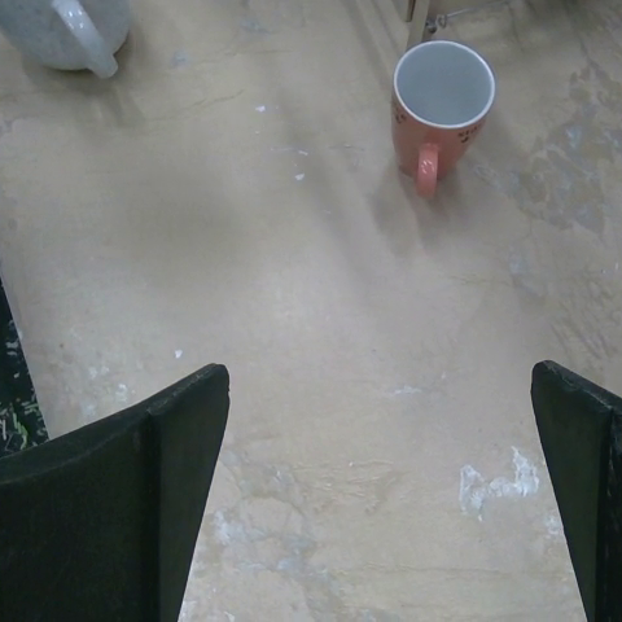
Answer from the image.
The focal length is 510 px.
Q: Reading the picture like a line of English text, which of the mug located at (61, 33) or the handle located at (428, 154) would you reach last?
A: The handle.
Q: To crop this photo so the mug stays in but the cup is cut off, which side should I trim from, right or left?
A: Right.
